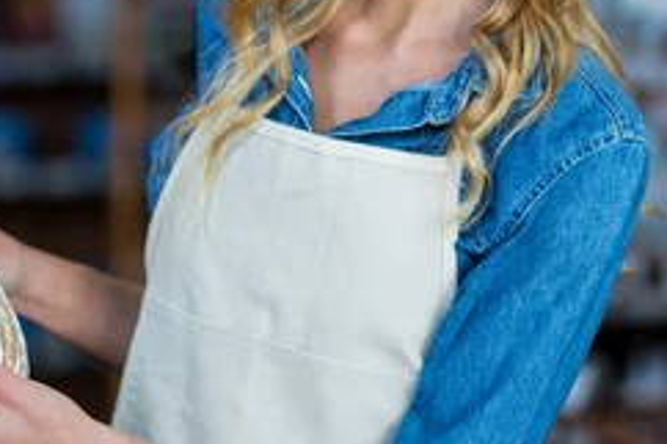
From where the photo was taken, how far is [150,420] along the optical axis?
2.15m

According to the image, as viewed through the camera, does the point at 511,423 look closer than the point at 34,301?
Yes

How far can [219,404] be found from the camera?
2.08m

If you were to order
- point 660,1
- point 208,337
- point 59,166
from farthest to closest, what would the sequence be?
point 59,166 > point 660,1 > point 208,337

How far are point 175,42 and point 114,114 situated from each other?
0.41m

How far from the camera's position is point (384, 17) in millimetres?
2168

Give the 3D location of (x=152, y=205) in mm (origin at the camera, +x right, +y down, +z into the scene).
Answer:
(-177, -16, 2290)

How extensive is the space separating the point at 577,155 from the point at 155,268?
18.1 inches

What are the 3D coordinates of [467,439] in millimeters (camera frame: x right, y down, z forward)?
(105, 172, 1869)

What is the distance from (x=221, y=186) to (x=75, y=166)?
482 centimetres

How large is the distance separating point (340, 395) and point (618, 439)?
8.59 feet

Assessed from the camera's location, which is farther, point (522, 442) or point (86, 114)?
point (86, 114)

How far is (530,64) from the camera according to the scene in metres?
1.97

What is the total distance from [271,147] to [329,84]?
12 centimetres

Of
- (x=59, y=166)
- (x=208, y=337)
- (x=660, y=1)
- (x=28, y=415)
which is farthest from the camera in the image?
(x=59, y=166)

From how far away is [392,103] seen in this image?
6.67 feet

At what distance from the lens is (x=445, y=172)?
6.44ft

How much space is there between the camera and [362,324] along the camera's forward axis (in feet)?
6.53

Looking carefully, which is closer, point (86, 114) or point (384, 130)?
point (384, 130)

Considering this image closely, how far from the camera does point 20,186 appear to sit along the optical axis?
681 centimetres

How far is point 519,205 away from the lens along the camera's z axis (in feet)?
6.28

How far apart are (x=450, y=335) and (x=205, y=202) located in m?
0.30

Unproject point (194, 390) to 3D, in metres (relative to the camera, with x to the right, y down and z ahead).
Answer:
(-0.12, 0.15, 2.10)
